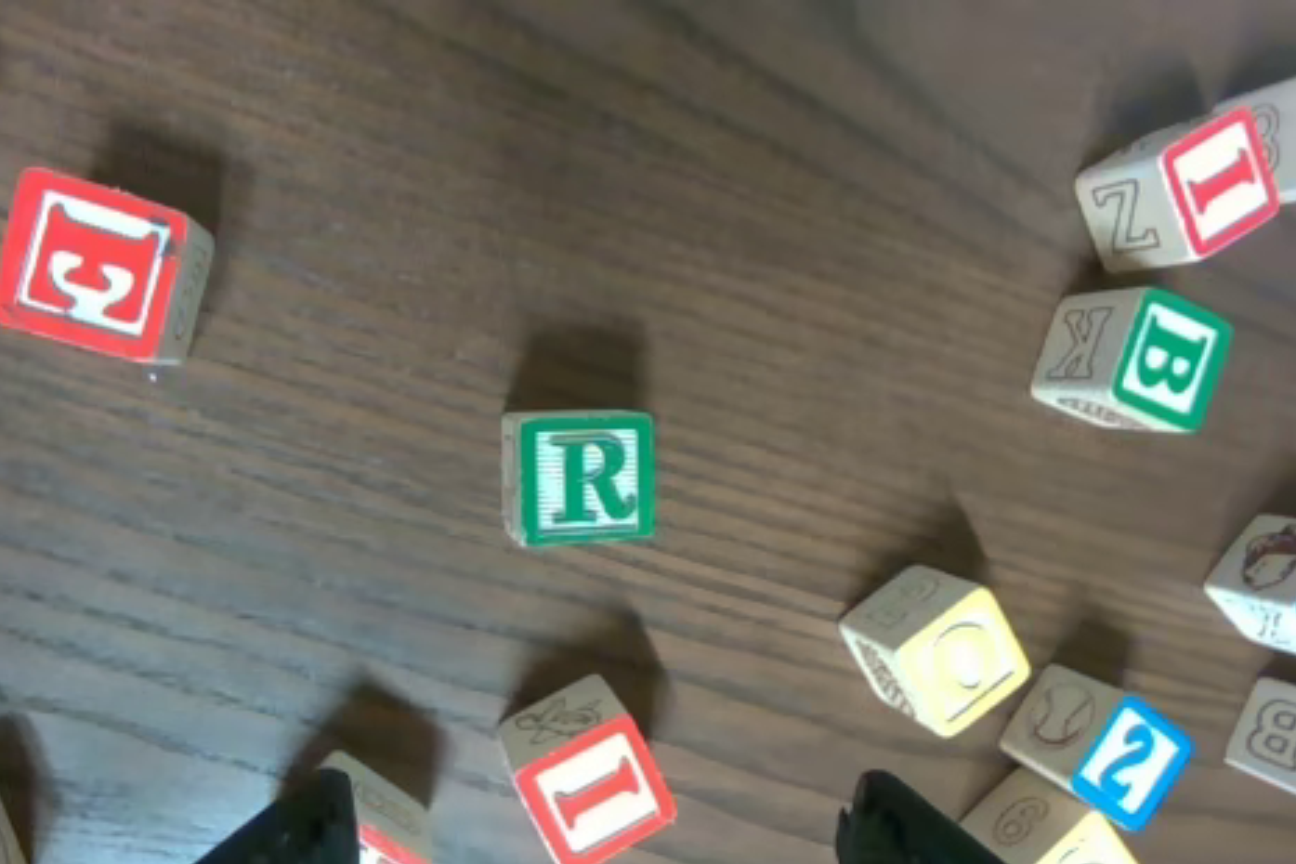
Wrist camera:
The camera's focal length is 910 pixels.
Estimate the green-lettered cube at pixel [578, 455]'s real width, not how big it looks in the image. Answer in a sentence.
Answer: The green-lettered cube at pixel [578, 455] is roughly 1.3 inches across.
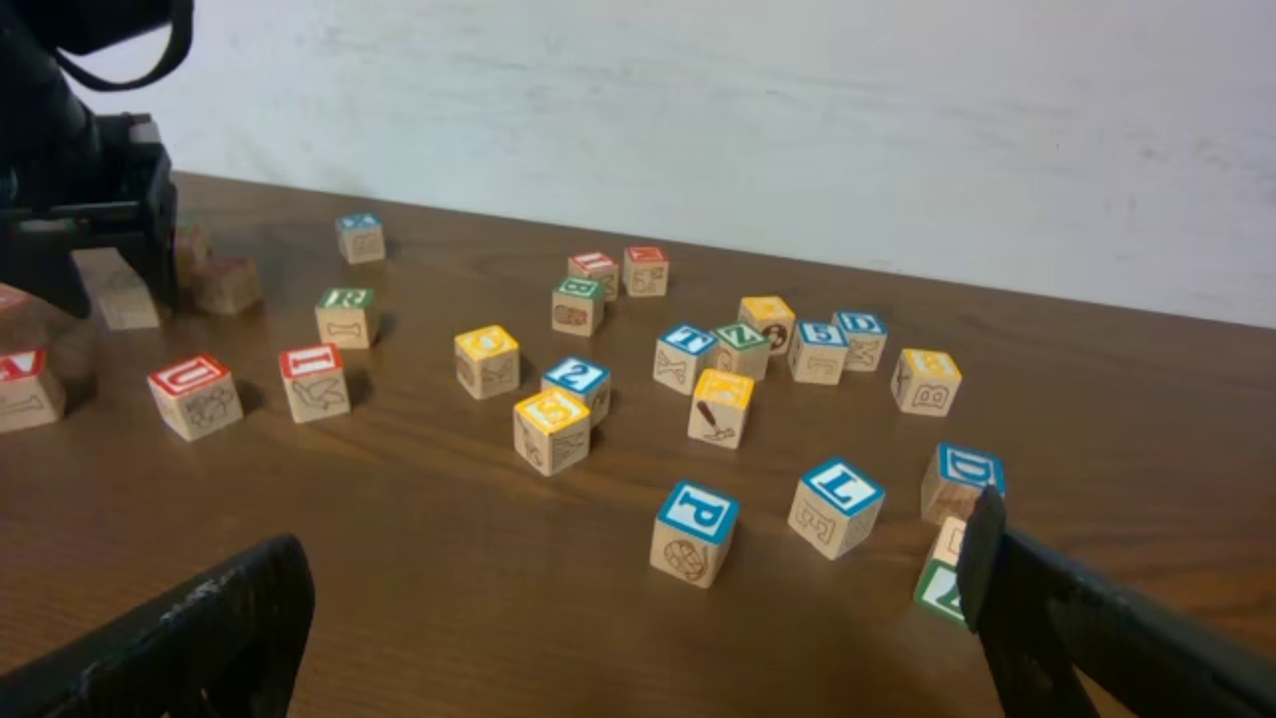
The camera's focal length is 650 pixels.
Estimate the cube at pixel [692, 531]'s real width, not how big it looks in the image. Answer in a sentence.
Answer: The cube at pixel [692, 531] is roughly 1.3 inches across.
